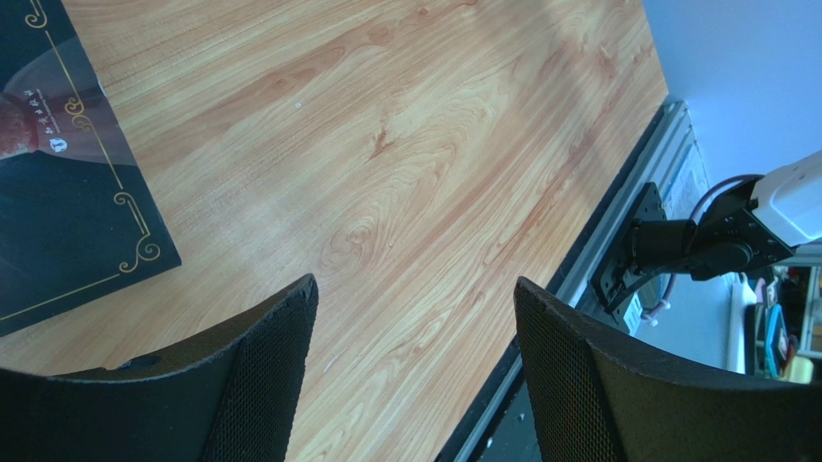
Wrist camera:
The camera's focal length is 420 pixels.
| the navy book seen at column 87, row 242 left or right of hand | left |
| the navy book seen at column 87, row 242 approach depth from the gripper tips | 2.4 cm |
